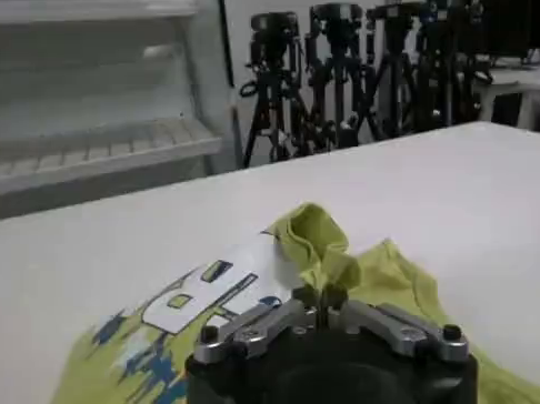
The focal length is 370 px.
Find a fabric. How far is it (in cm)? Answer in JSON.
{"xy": [123, 366], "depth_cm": 25.4}
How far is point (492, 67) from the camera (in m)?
1.88
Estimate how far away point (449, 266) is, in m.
0.36
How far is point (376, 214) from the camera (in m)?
0.46
